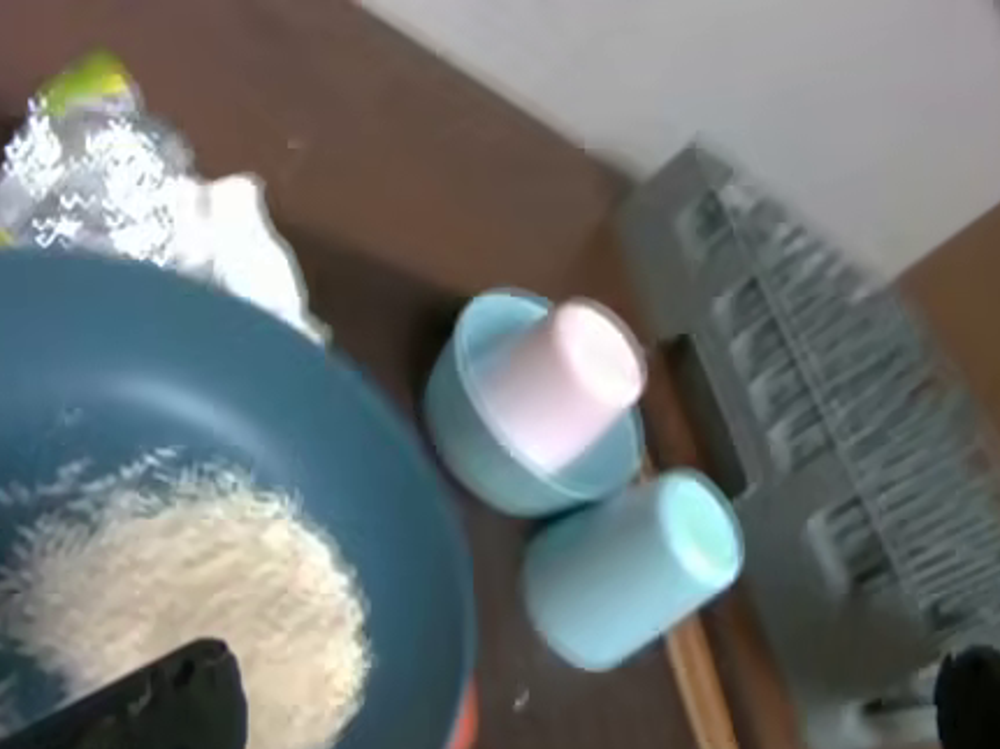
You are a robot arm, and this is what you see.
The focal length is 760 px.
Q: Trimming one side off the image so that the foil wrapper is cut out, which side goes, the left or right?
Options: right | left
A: left
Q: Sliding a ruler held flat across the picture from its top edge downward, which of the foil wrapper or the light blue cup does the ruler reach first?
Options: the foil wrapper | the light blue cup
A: the foil wrapper
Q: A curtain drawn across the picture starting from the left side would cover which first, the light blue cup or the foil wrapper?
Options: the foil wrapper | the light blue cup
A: the foil wrapper
